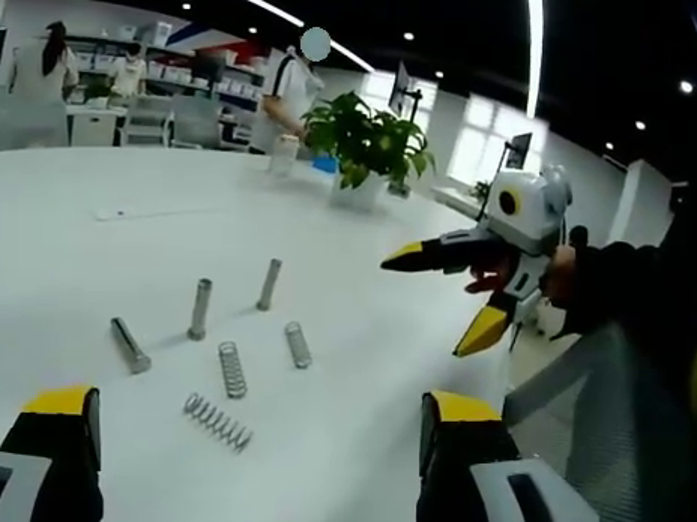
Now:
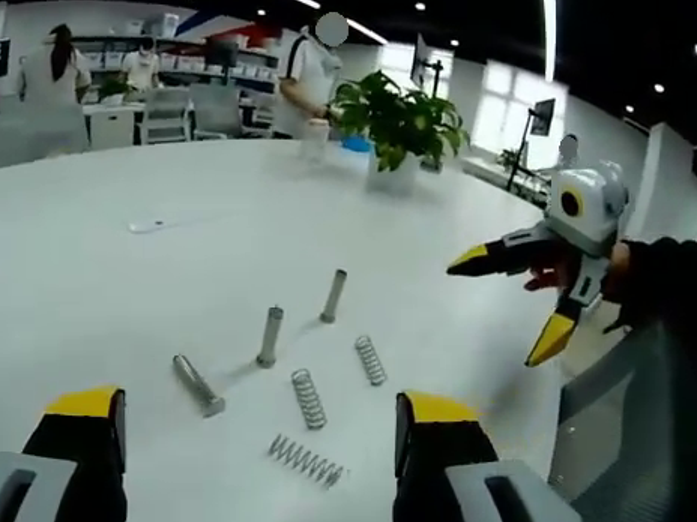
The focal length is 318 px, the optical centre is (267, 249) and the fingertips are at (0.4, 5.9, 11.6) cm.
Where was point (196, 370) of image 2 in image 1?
[129, 331]
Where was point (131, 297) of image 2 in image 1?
[84, 272]
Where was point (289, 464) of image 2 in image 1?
[202, 425]
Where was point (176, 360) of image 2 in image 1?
[113, 323]
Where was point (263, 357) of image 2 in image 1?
[194, 330]
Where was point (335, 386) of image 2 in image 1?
[261, 364]
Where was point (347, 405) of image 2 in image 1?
[271, 381]
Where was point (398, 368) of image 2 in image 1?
[325, 354]
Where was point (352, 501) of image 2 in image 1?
[262, 468]
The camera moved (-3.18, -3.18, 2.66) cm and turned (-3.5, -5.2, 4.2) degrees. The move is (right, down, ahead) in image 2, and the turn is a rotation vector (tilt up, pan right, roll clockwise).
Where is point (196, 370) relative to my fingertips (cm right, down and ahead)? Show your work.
Match in image 1: (129, 331)
Lens distortion: large, but it mostly cancels out here
With the camera's turn undone = (129, 331) rotated by (3.5, 5.2, -4.2) degrees = (169, 317)
Disparity in y = 317 - 370 = -53 px
Pixels from centre = 317 - 249 = 68 px
Depth = (focal length · move down - pixels from centre · move ahead) / disparity = (318 · (-3.18) - 68 · 2.66) / (-53) = (-1011.24 - 180.88) / (-53) = -1192.12 / (-53) = 22.5 cm
Right of the camera ≈ -5.4 cm
Down from the camera ≈ 9.2 cm
From the fingertips = (right, down, depth) - fingertips = (-5.4, 9.2, 22.5) - (0.4, 5.9, 11.6) = (-5.8, 3.3, 10.9) cm
Between the fingers? no
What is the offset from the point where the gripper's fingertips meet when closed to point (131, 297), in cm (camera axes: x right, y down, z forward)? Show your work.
Match in image 1: (84, 272)
Lens distortion: large, but it mostly cancels out here
With the camera's turn undone = (84, 272) rotated by (3.5, 5.2, -4.2) degrees = (123, 264)
Disparity in y = 264 - 297 = -33 px
Pixels from centre = 264 - 249 = 15 px
Depth = (focal length · move down - pixels from centre · move ahead) / disparity = (318 · (-3.18) - 15 · 2.66) / (-33) = (-1011.24 - 39.9) / (-33) = -1051.14 / (-33) = 31.9 cm
Right of the camera ≈ -14.6 cm
Down from the camera ≈ 5.2 cm
From the fingertips = (right, down, depth) - fingertips = (-14.6, 5.2, 31.9) - (0.4, 5.9, 11.6) = (-15.0, -0.7, 20.3) cm
Between the fingers? no
